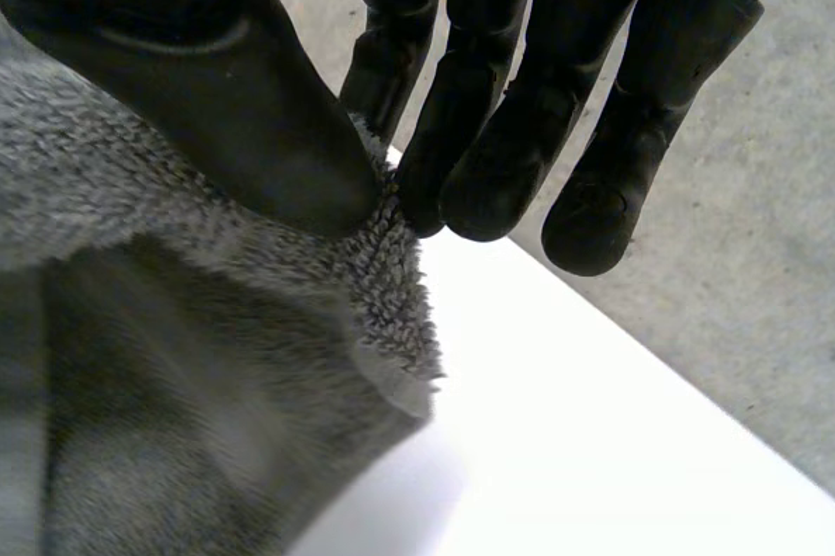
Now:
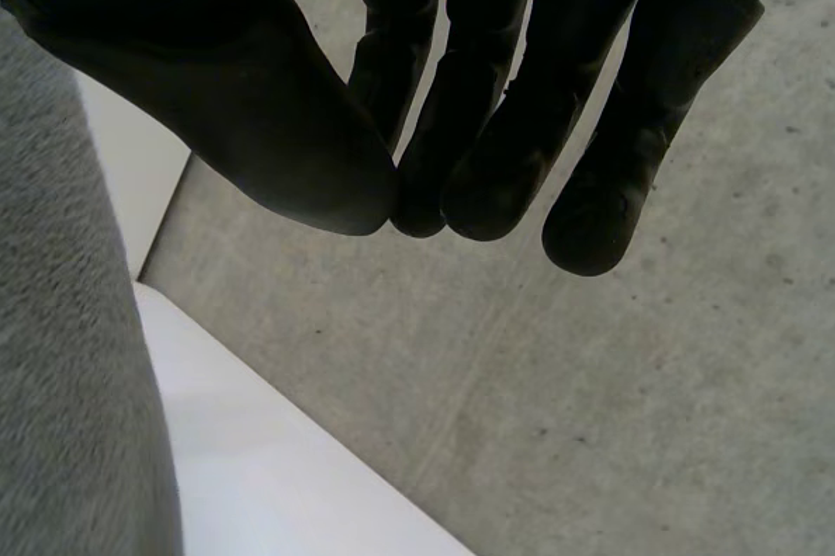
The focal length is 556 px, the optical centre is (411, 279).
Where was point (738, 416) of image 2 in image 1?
[804, 88]
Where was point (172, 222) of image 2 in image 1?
out of view
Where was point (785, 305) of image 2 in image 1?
out of view
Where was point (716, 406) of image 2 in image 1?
[782, 78]
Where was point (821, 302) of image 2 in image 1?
out of view
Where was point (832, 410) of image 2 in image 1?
out of view
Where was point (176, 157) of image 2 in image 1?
out of view
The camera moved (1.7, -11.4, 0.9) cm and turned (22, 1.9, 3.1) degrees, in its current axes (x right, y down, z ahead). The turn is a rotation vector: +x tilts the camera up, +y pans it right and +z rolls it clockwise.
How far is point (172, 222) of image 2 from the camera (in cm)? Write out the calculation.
In image 1: out of view, so can't triangulate
Depth ≈ 89.0 cm
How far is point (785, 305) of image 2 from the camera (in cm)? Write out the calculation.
In image 1: out of view, so can't triangulate
Depth ≈ 48.2 cm
